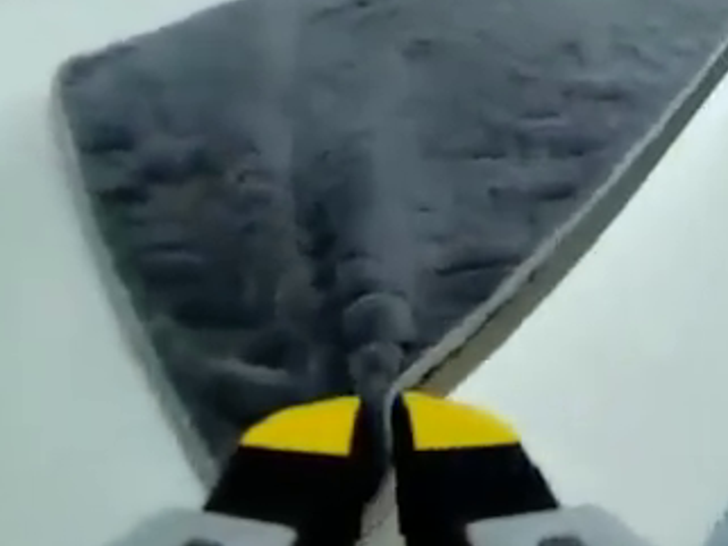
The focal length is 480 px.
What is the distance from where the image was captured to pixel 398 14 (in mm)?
274

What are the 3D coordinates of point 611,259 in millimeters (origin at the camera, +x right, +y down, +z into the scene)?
(93, -2, 164)

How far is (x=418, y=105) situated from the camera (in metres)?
0.212

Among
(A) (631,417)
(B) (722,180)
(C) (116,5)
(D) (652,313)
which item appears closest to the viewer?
(A) (631,417)

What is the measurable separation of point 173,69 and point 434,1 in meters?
0.183

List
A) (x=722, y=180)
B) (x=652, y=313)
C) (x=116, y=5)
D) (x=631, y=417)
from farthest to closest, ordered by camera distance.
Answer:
(x=116, y=5)
(x=722, y=180)
(x=652, y=313)
(x=631, y=417)

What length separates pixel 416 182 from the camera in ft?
0.590

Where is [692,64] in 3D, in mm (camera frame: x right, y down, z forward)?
(219, -128, 237)

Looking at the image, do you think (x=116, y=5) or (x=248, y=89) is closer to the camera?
(x=248, y=89)

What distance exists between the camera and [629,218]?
0.571ft

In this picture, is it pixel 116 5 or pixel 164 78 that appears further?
pixel 116 5

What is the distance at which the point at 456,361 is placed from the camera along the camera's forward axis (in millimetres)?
139

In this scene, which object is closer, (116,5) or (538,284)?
(538,284)

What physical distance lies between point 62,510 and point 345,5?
320 mm

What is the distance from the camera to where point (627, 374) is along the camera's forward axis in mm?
138

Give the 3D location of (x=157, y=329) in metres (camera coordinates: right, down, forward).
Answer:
(-0.068, 0.021, 0.148)

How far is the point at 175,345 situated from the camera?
0.143 metres

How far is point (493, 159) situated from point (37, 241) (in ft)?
0.701

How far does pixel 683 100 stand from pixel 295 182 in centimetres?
22.4

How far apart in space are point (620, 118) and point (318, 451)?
0.207 m

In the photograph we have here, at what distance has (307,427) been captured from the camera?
10.0 centimetres

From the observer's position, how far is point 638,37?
0.258m

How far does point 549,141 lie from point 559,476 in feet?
0.460
